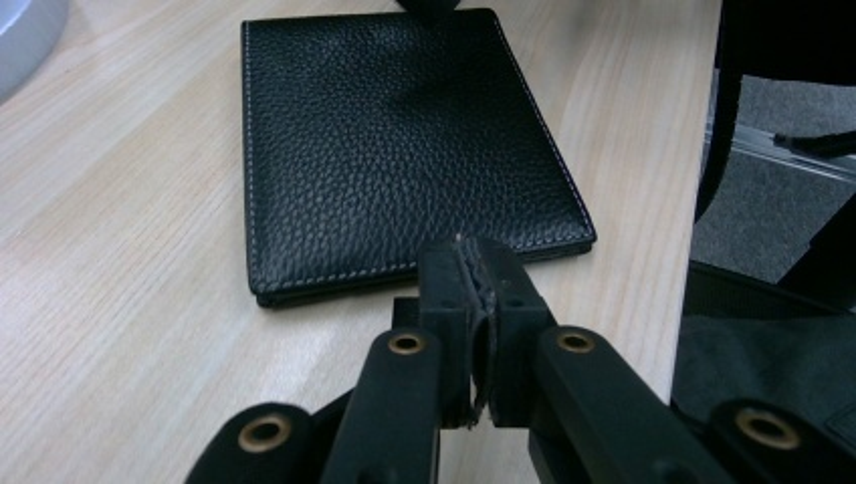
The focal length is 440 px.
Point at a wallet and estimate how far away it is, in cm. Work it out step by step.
Pixel: (402, 156)
Edge pixels: (245, 166), (540, 115)
Span in pixels = √((540 − 245)² + (166 − 115)²) = 299 px
Physical span ≈ 9.9 cm
Depth = focal length × physical span ÷ span in pixels = 440 × 9.9 ÷ 299 = 14.6 cm
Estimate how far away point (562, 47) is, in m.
0.20
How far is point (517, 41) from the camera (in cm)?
19.6
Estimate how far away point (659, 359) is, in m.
0.12
